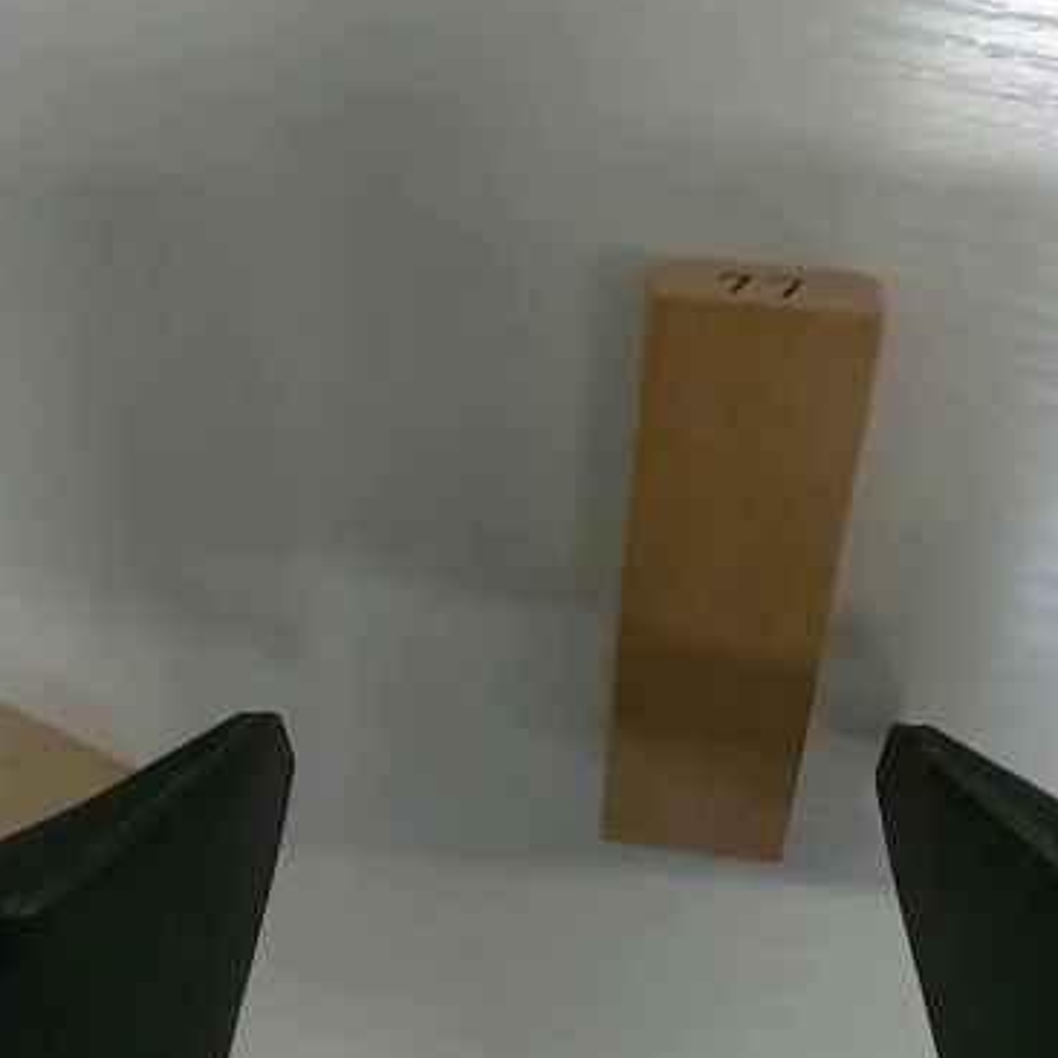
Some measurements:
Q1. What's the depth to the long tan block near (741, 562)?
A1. 0.128 metres

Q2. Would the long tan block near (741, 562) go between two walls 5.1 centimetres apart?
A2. yes

